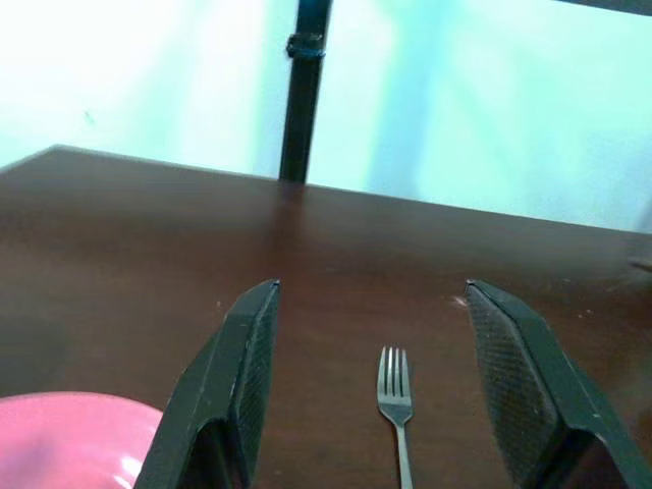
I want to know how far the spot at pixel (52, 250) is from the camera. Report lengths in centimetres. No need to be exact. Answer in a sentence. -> The range from the camera to the spot at pixel (52, 250) is 38 centimetres.
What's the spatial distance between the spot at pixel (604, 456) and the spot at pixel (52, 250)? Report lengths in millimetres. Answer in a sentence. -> Measured in 3D, the distance from the spot at pixel (604, 456) to the spot at pixel (52, 250) is 430 millimetres.
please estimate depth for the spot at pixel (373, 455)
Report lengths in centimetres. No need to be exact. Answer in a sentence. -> Measured from the camera, the spot at pixel (373, 455) is 23 centimetres away.
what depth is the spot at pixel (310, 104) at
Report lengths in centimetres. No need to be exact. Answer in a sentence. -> In this image, the depth of the spot at pixel (310, 104) is roughly 67 centimetres.
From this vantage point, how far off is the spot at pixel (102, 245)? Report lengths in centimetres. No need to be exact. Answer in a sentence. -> The spot at pixel (102, 245) has a depth from the camera of 40 centimetres.
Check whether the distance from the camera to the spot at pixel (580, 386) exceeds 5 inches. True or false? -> false
